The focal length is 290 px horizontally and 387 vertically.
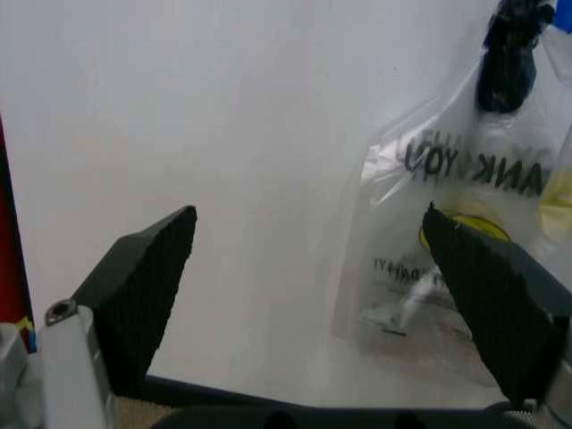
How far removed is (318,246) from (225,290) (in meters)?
0.186

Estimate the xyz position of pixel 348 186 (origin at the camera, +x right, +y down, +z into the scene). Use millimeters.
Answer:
(105, -35, 482)

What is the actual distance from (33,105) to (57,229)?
0.168 metres

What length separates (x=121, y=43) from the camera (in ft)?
1.500

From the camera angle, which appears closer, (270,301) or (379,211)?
(379,211)

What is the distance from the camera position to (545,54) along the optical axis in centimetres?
39.2

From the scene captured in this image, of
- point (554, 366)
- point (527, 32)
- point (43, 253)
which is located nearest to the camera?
point (554, 366)

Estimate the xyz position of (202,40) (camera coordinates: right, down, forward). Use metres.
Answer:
(-0.126, -0.201, 0.447)

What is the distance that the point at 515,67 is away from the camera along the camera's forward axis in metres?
0.383

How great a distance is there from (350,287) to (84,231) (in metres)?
0.492

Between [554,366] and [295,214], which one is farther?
[295,214]

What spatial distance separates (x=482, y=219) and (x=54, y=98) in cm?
70.1

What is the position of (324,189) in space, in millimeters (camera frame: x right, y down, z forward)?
(68, -31, 487)

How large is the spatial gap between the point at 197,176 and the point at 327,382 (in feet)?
1.275

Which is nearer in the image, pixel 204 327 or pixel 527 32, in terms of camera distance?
pixel 527 32

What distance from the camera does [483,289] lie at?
92 mm

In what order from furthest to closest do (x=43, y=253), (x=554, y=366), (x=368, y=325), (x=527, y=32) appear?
(x=43, y=253) → (x=368, y=325) → (x=527, y=32) → (x=554, y=366)

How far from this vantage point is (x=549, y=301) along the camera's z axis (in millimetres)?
74

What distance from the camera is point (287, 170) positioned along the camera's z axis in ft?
1.588

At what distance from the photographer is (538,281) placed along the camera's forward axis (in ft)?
0.261

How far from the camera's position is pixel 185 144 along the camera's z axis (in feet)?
1.602

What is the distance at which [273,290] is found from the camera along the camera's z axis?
0.538 metres

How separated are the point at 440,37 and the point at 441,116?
0.090 m
